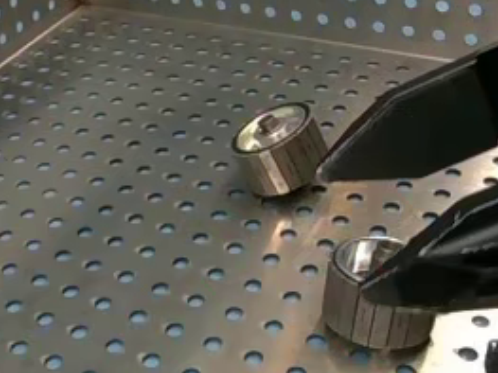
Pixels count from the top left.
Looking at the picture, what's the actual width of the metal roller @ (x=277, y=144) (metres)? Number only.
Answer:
0.032
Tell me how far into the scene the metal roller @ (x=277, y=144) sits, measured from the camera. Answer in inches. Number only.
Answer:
11.1
